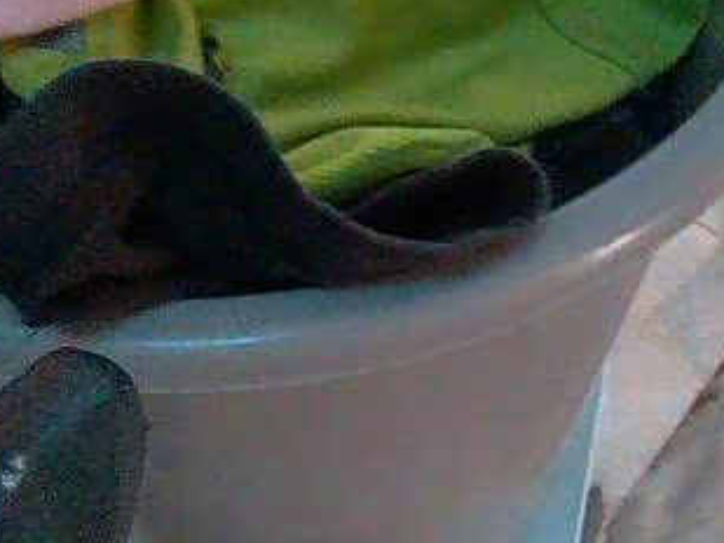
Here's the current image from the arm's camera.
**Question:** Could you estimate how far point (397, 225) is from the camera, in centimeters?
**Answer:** 17.9

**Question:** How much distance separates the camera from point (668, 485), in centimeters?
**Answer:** 74.6

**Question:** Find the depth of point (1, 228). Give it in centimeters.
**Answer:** 14.9

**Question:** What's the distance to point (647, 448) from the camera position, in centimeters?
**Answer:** 76.7

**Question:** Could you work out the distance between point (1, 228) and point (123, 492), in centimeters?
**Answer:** 6.9

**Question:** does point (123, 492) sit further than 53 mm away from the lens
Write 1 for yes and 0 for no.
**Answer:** 1

